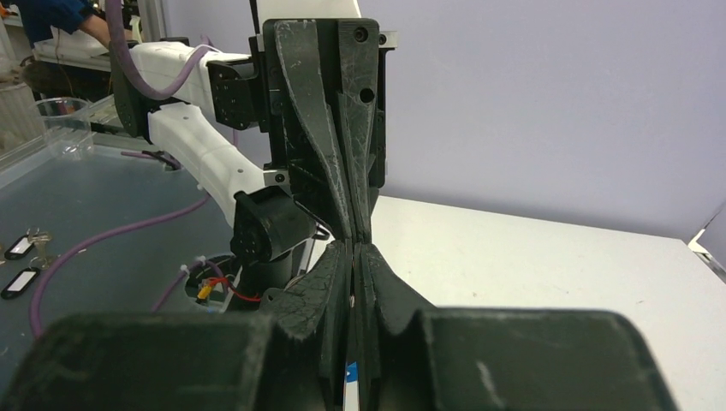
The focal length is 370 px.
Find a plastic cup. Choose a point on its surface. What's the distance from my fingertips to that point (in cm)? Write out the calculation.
Where the fingertips would meet: at (352, 250), depth ≈ 14.9 cm
Plastic cup: at (62, 111), depth ≈ 66.7 cm
Ahead = object depth − fingertip depth = 66.7 − 14.9 = 51.8 cm
Right of the fingertips ≈ -53.9 cm
Down from the fingertips ≈ -18.7 cm
Straight-line distance = √(ahead² + right² + down²) = √(51.8² + (-53.9)² + (-18.7)²) = 77.1 cm
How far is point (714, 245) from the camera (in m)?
0.706
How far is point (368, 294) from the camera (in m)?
0.097
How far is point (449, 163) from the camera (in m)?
0.695
